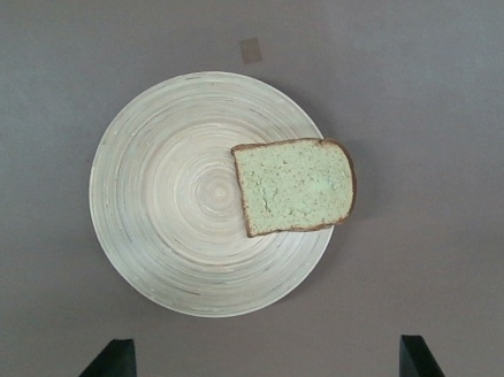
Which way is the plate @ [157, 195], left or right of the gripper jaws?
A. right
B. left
B
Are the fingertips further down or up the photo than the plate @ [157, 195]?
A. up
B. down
B
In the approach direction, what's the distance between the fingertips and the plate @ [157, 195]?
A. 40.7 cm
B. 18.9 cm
A
